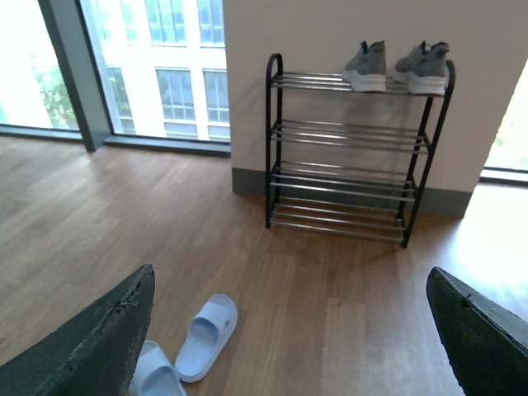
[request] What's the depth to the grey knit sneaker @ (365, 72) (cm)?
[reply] The camera is 80.2 centimetres from the grey knit sneaker @ (365, 72).
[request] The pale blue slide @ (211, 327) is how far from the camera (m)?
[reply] Looks like 0.714 metres.
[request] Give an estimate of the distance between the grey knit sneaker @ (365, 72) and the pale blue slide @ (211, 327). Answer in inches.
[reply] Approximately 27.6 inches.
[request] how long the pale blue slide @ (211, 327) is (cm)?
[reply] About 19.7 centimetres, I think.
